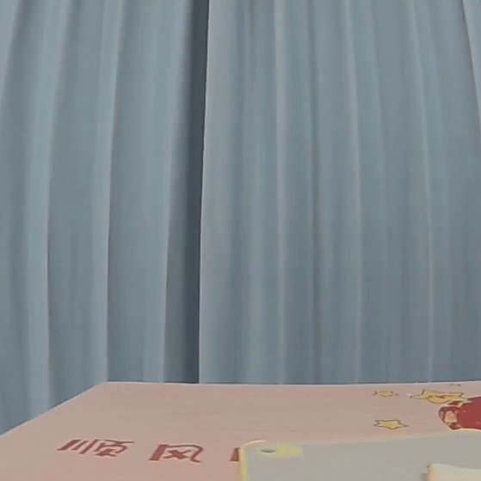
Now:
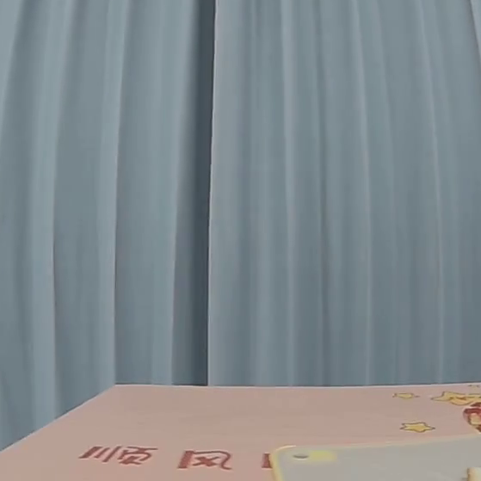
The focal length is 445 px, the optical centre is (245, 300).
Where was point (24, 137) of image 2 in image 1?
[20, 138]
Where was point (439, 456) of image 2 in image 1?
[402, 452]
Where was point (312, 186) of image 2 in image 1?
[303, 186]
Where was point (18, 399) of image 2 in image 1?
[13, 397]
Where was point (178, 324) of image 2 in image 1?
[170, 323]
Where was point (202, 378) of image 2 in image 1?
[193, 376]
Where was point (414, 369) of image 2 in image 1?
[403, 368]
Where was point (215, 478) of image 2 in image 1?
[185, 470]
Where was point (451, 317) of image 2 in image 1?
[441, 316]
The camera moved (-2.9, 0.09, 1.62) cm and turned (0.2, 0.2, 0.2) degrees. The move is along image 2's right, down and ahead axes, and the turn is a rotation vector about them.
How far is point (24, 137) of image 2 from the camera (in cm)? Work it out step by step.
In image 1: (20, 138)
Lens distortion: too large to triangulate
Depth by eye ≈ 128.0 cm
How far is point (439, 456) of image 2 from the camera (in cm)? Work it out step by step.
In image 1: (402, 452)
Lens distortion: too large to triangulate
Depth by eye ≈ 36.9 cm
